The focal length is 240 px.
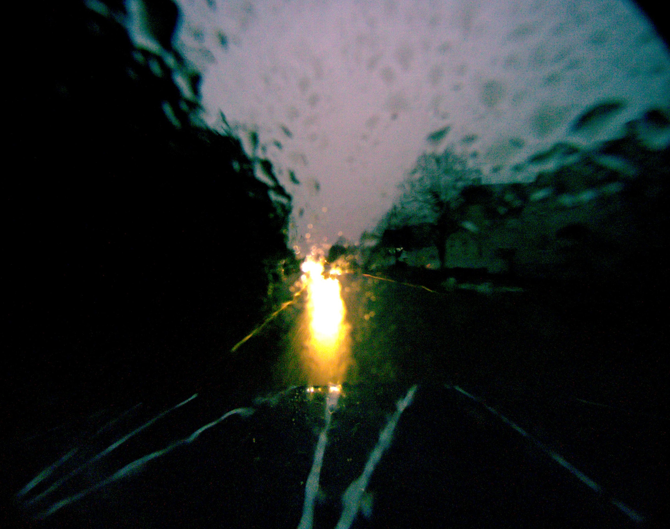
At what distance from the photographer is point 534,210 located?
18.0 m

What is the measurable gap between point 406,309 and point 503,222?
22.7 meters

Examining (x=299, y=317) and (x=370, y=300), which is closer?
(x=299, y=317)

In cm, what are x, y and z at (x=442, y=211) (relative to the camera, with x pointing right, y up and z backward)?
(909, 475, -2014)

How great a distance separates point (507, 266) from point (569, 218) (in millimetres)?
7048

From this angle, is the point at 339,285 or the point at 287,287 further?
the point at 339,285

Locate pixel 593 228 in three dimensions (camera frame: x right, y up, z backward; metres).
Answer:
(15.32, 2.27, -14.00)

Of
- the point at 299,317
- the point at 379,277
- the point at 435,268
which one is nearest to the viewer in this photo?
the point at 299,317

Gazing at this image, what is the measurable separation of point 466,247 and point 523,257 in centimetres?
811

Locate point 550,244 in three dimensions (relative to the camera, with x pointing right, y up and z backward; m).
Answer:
(15.28, 1.59, -16.77)

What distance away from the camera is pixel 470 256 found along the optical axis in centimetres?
2603

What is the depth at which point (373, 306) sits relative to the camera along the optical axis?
29.4 ft

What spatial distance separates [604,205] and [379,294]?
14.0 meters

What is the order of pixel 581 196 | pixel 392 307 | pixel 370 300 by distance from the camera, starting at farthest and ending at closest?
pixel 581 196 → pixel 370 300 → pixel 392 307

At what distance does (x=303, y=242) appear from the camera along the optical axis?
41.1 metres

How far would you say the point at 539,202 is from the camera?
17.7m

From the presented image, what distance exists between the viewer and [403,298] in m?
11.0

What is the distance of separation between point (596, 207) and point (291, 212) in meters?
18.5

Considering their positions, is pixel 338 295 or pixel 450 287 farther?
pixel 450 287

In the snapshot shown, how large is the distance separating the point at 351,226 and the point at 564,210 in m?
31.6

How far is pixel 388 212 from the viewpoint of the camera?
3082cm

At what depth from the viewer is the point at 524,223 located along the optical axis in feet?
62.2

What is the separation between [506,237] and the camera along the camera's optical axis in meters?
24.3
